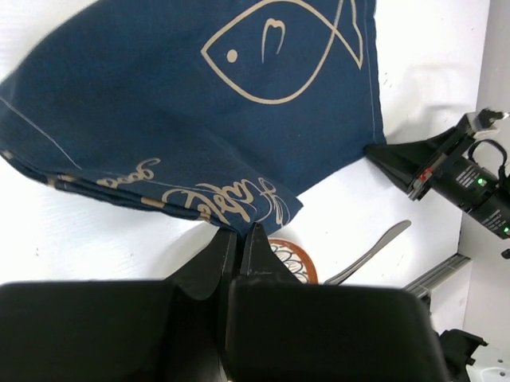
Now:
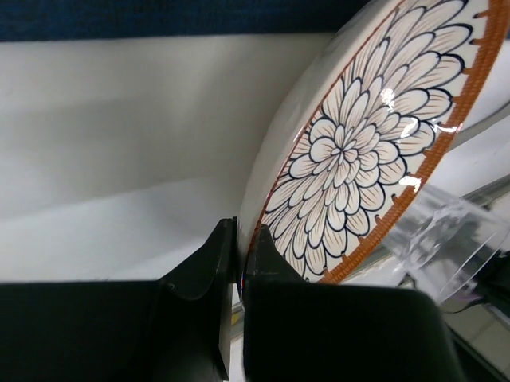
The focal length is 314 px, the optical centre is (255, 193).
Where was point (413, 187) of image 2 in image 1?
hidden
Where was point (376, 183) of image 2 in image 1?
hidden
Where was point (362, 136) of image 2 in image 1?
hidden
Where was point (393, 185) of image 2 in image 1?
hidden
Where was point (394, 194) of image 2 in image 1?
hidden
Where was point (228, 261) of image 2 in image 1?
on the gripper
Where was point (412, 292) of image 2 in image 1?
on the gripper
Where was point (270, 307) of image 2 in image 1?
on the gripper
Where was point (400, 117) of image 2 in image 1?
hidden
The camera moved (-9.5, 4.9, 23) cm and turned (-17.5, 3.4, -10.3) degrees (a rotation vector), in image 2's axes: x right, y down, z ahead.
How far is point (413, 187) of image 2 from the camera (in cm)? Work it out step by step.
Match in image 1: hidden, so can't triangulate
Depth by eye ≈ 24.0 cm
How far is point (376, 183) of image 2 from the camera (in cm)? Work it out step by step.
Match in image 1: hidden, so can't triangulate
Depth by eye ≈ 23.2 cm
